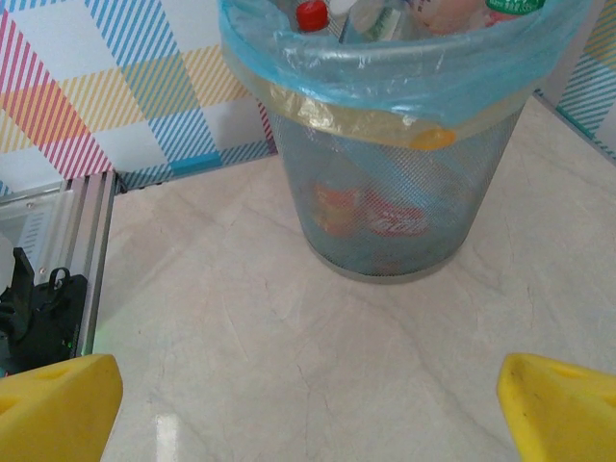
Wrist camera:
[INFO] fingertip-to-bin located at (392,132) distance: 18.3 centimeters
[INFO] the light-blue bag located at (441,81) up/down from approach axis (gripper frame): 5.5 centimeters up
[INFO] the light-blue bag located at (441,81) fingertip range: 19.1 centimeters
